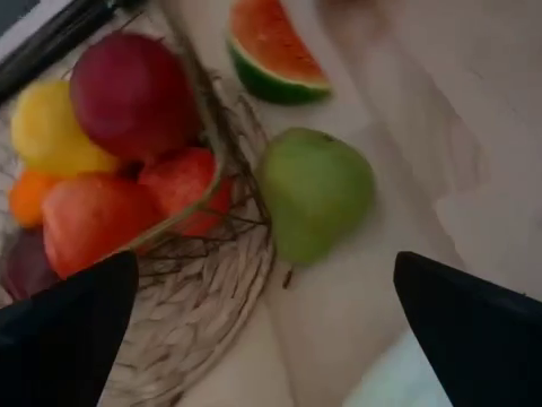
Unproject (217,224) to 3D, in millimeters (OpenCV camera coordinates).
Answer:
(-43, 16, 287)

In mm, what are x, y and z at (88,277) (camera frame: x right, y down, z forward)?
(-42, 17, 80)

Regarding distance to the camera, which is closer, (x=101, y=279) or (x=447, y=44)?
(x=101, y=279)

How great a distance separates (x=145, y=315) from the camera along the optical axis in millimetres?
312

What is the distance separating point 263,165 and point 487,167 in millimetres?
150

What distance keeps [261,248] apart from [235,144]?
9.9 centimetres

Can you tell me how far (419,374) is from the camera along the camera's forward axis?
190 millimetres

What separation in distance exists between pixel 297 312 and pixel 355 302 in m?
0.042

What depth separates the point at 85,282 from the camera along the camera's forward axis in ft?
0.254

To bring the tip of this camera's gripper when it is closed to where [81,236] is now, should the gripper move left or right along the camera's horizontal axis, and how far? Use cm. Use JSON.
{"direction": "left", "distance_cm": 11.1}

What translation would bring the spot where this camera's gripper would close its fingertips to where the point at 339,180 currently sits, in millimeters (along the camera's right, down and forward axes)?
(42, -35, 129)

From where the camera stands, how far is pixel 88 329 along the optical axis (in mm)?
73

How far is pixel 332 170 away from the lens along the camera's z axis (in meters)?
0.240

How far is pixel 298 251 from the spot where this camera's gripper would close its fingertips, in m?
0.154

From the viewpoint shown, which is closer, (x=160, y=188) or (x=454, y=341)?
(x=454, y=341)

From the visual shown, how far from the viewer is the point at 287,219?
0.256 m

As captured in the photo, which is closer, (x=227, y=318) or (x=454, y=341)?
(x=454, y=341)

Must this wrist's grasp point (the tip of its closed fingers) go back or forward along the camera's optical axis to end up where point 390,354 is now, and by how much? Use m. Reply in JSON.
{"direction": "forward", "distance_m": 0.098}

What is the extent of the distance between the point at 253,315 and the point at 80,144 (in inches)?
7.29

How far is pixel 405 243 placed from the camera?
260mm

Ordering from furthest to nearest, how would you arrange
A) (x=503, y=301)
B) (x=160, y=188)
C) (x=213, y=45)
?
(x=213, y=45)
(x=160, y=188)
(x=503, y=301)

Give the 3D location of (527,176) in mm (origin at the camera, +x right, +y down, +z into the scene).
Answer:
(163, -17, 246)

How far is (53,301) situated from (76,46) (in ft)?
1.871

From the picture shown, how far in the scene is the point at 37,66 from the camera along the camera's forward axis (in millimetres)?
531

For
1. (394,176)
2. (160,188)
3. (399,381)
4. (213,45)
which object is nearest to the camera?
(399,381)

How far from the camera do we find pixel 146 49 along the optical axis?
0.679 ft
